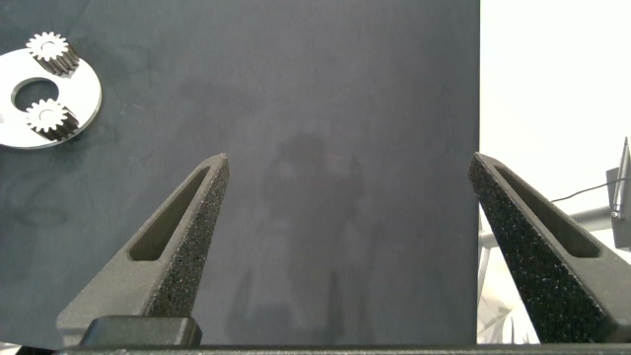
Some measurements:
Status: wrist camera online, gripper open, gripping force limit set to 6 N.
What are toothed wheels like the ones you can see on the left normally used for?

Transmitting rotation between machine parts

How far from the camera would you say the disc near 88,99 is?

The distance from the camera to the disc near 88,99 is 392 mm.

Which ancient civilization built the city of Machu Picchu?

Machu Picchu was built by the Inca.

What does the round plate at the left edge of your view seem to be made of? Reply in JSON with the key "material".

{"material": "metal"}

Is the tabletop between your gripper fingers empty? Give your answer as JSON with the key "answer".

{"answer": "yes"}

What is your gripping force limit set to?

6 N

